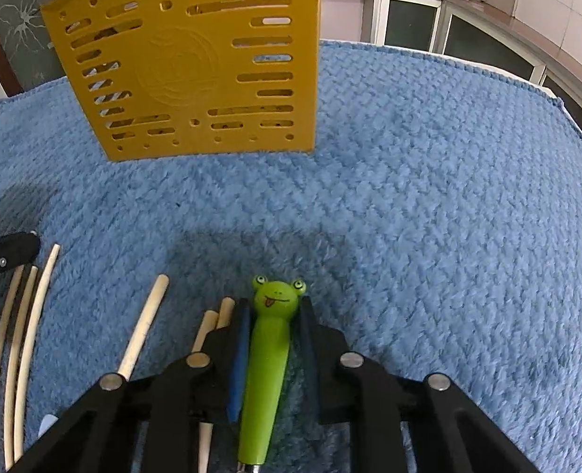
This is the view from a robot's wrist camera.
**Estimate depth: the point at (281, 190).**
approx. 6.4 in

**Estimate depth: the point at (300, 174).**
approx. 6.6 in

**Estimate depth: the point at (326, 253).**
approx. 5.6 in

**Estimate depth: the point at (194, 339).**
approx. 4.6 in

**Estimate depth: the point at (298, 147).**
approx. 7.0 in

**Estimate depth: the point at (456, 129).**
approx. 7.9 in

